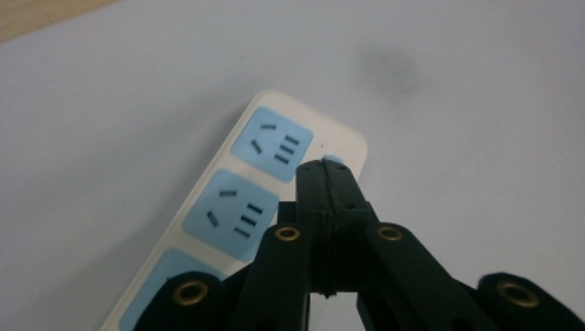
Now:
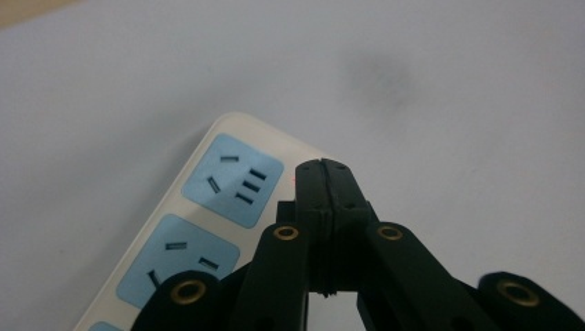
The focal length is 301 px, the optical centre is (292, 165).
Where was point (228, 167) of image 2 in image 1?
[267, 134]
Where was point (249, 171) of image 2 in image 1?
[284, 137]
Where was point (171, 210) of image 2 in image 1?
[223, 165]
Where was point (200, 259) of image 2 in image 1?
[248, 205]
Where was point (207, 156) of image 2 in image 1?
[250, 124]
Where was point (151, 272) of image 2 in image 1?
[209, 213]
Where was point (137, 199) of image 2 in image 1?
[184, 163]
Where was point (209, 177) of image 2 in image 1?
[252, 140]
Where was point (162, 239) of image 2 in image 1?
[216, 188]
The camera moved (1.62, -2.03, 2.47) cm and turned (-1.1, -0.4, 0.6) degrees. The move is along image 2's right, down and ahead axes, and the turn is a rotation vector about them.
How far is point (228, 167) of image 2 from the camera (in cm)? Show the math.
Same point in image 1: (267, 134)
Lens distortion: small
Corrected for the turn = (267, 134) rotated by (1.1, 0.4, -0.6) degrees = (269, 128)
Parallax in x = 269 − 228 = 41 px
Pixels from centre = 269 − 292 = -23 px
Depth = (focal length × move right − pixels from centre × move ahead) ÷ parallax = (301 × 1.62 − (-23) × 2.47) ÷ 41 = (487.62 − (-56.81)) ÷ 41 = 544.43 ÷ 41 = 13.3 cm
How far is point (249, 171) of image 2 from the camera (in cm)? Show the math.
Same point in image 1: (284, 137)
Lens distortion: small
Corrected for the turn = (284, 137) rotated by (1.1, 0.4, -0.6) degrees = (286, 131)
Parallax in y = 131 − 171 = -40 px
Pixels from centre = 131 − 165 = -34 px
Depth = (focal length × move down − pixels from centre × move ahead) ÷ parallax = (301 × (-2.03) − (-34) × 2.47) ÷ (-40) = (-611.03 − (-83.98)) ÷ (-40) = -527.05 ÷ (-40) = 13.2 cm
